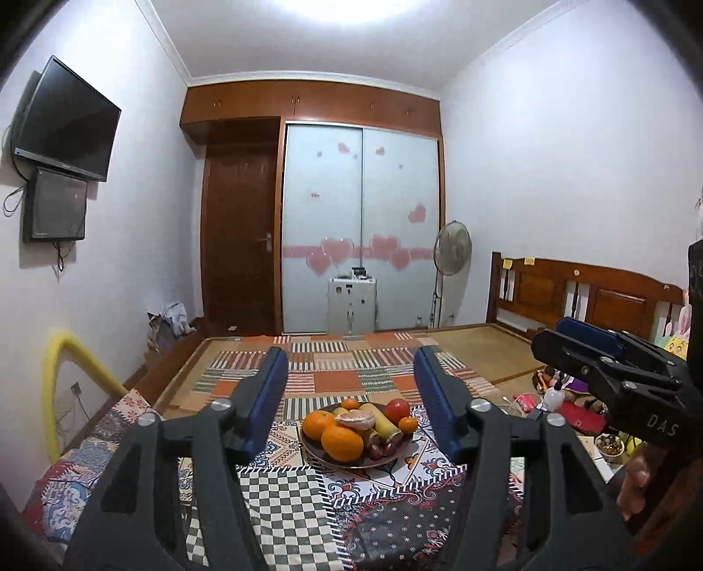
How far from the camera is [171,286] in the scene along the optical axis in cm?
205.0

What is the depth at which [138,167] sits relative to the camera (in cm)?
131.5

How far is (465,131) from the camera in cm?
195.2

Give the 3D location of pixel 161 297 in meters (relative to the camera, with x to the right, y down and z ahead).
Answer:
(-1.598, 0.121, 1.844)

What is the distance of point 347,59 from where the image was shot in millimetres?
1769

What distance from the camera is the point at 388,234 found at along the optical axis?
2383mm

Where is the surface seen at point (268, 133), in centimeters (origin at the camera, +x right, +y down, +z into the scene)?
(-85.2, -152.1, 235.7)

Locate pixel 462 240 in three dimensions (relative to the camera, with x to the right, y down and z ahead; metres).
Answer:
(0.861, -0.329, 1.967)

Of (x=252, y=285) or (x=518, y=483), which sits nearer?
(x=518, y=483)

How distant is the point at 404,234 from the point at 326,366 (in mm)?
1617

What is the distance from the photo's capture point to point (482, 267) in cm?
193.4

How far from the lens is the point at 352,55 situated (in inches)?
67.27

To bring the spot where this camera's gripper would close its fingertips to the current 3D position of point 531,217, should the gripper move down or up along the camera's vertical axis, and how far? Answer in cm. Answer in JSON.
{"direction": "up", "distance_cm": 44.1}

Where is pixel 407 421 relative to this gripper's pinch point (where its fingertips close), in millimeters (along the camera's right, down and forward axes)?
(94, 197, 275)

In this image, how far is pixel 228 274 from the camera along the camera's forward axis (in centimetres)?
272.7

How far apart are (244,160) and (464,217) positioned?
2.33 metres

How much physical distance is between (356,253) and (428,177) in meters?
1.02

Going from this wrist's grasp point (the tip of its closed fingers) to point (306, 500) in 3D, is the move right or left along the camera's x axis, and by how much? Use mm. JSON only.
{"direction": "left", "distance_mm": 63}

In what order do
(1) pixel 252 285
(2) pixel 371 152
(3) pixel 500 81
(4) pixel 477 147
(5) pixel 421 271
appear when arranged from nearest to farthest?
(3) pixel 500 81 → (4) pixel 477 147 → (2) pixel 371 152 → (5) pixel 421 271 → (1) pixel 252 285

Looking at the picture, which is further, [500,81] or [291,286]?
[291,286]

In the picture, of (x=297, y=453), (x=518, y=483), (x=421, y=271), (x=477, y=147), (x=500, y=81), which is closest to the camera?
(x=518, y=483)

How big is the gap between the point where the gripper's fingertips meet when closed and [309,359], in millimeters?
1149

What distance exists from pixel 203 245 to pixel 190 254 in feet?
0.60

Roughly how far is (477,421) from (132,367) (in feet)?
6.58

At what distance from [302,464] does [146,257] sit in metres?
1.97

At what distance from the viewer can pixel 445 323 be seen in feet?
7.90

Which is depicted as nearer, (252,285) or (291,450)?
(291,450)
